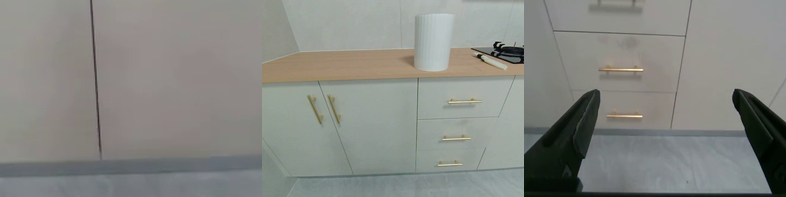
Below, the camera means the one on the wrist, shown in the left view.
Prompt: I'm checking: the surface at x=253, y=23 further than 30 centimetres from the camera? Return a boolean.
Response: true

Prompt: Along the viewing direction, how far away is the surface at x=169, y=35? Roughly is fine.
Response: approx. 65 centimetres

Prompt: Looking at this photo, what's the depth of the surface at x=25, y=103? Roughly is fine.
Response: approx. 72 centimetres

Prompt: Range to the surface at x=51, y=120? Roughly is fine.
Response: approx. 75 centimetres

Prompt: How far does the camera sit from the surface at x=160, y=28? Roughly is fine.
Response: approx. 64 centimetres

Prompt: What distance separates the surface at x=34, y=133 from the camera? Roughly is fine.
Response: approx. 77 centimetres

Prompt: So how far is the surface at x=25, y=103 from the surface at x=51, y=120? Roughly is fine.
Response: approx. 6 centimetres

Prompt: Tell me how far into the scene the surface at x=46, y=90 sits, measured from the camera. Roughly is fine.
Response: approx. 70 centimetres

